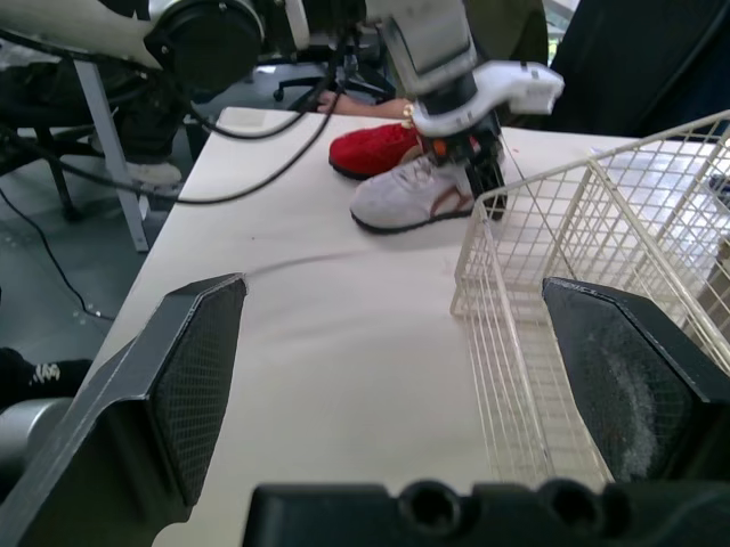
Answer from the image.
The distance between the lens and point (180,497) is 0.069m.
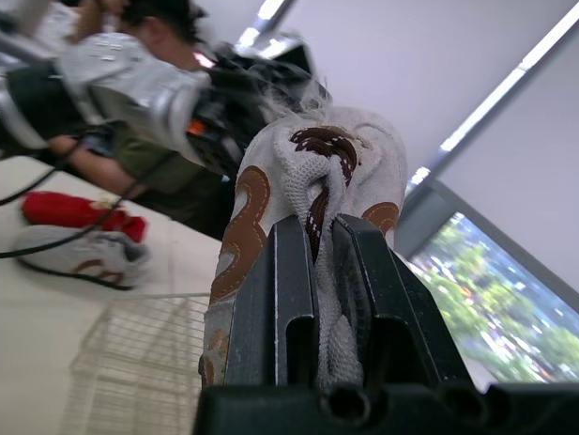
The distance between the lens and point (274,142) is 0.113m.
